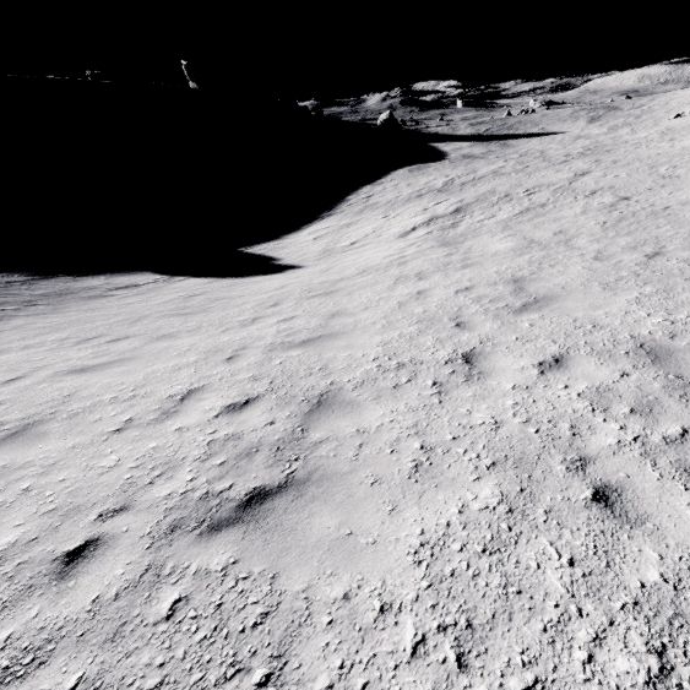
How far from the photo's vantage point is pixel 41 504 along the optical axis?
3.89 metres

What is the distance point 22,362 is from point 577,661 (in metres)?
10.4

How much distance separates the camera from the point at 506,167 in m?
30.8

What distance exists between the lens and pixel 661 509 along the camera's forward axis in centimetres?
276

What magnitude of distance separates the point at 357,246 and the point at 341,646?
18497mm

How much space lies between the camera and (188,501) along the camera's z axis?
364 cm

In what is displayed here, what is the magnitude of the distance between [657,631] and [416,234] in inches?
700

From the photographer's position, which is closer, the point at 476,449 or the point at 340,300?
the point at 476,449

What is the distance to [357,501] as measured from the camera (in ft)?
11.1

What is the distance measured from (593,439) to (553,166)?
28.6 metres

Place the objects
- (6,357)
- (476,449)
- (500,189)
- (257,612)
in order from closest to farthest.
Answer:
(257,612)
(476,449)
(6,357)
(500,189)

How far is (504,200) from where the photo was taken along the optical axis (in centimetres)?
2025

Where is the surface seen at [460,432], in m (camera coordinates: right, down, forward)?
(1.18, 0.89, 4.02)

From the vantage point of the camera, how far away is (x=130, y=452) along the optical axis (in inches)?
179

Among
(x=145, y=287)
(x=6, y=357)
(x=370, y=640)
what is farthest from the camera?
(x=145, y=287)

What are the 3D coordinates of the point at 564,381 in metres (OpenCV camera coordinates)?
(2.54, 0.42, 4.52)

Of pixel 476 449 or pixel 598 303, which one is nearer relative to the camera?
pixel 476 449

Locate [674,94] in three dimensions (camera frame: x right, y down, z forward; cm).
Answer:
(4432, -3363, 5123)

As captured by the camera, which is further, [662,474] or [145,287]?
[145,287]

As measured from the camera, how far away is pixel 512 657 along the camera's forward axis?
212 centimetres

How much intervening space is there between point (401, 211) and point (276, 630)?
2550cm

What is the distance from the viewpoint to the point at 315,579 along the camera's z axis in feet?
9.06

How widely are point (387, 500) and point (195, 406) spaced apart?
3.27m
